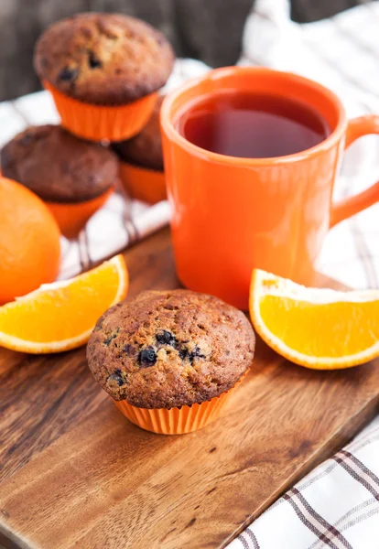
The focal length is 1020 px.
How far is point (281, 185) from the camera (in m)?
0.456
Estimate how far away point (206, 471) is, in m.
0.431
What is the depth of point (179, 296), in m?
0.451
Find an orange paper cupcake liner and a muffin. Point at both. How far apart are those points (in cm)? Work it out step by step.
Orange paper cupcake liner: pixel (176, 414), depth ≈ 42.8 cm
Muffin: pixel (171, 358), depth ≈ 42.5 cm
Offset across the image ≈ 2.4 cm
Depth offset = 42.8 - 42.5 = 0.3 cm
Total distance = sqrt(offset across the image^2 + depth offset^2) = sqrt(2.4^2 + 0.3^2) = 2.4 cm
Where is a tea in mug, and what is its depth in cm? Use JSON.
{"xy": [251, 125], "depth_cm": 48.9}
